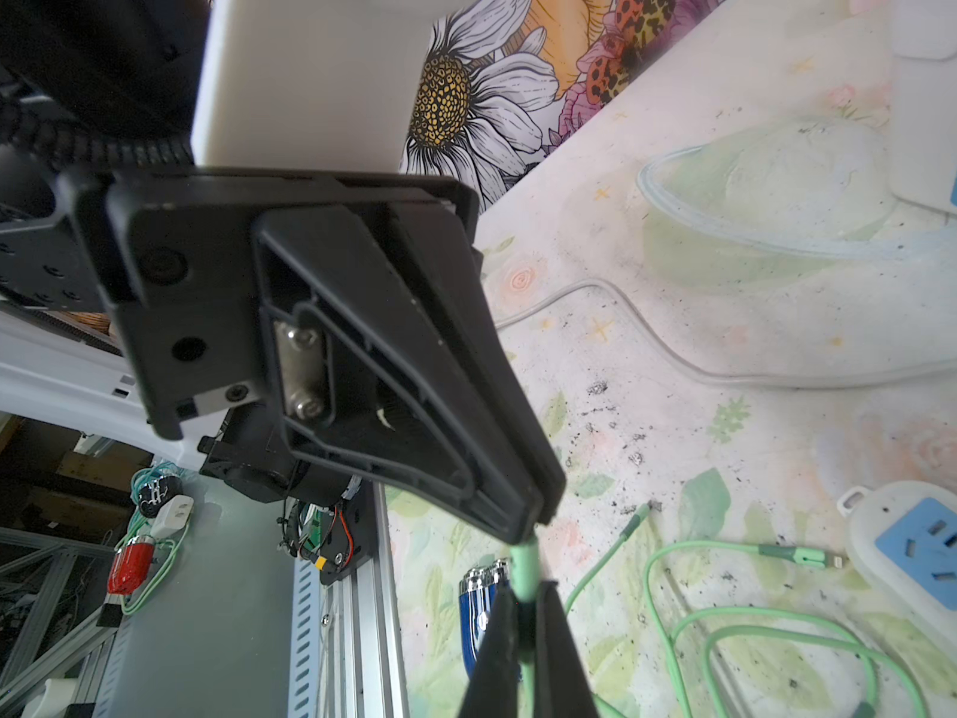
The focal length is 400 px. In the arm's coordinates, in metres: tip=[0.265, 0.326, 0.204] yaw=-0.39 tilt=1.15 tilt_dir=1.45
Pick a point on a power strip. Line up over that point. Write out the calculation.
Power strip: at (942, 566)
Going straight down, the gripper lands at: (698, 650)
Gap right in the picture ~ 0.116 m
Gap up in the picture ~ 0.026 m
Picture right, in the arm's axes = (cos(yaw), sin(yaw)) = (cos(-0.39), sin(-0.39)) = (0.925, -0.380)
Picture up, in the arm's axes = (-sin(yaw), cos(yaw)) = (0.380, 0.925)
Move = gap right * picture right + gap up * picture up = 0.116 * (0.925, -0.380) + 0.026 * (0.380, 0.925) = (0.117, -0.020) m
Target = tip + move = (0.265, 0.326) + (0.117, -0.020) = (0.382, 0.306) m
Distance to move = sqrt(0.117**2 + (-0.020)**2) = 0.119 m
Already lined up (within 0.02 m)? 0.119 >= 0.02, so no
